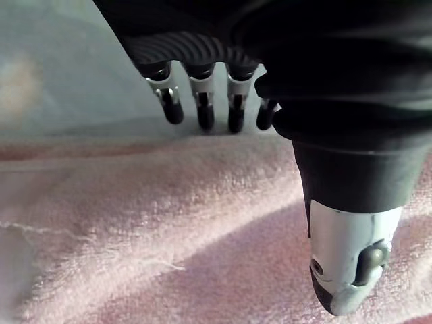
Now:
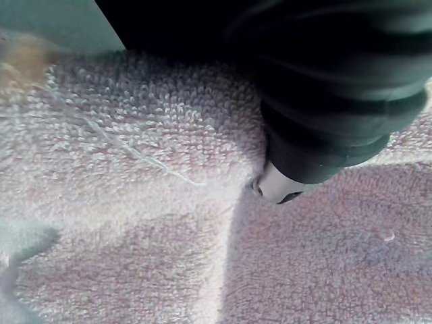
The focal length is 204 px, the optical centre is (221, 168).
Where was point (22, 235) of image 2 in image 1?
out of view
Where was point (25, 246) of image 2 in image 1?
out of view
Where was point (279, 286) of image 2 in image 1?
out of view
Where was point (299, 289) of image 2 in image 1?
out of view
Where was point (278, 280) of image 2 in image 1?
out of view
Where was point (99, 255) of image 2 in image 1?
out of view
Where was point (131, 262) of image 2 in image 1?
out of view
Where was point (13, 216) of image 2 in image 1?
out of view
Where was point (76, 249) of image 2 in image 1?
out of view
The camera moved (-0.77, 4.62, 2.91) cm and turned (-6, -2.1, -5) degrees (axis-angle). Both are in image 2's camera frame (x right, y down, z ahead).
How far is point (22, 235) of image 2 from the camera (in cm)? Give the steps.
In image 1: out of view, so can't triangulate
Depth ≈ 10.2 cm
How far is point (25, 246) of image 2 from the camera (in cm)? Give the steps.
In image 1: out of view, so can't triangulate
Depth ≈ 10.4 cm
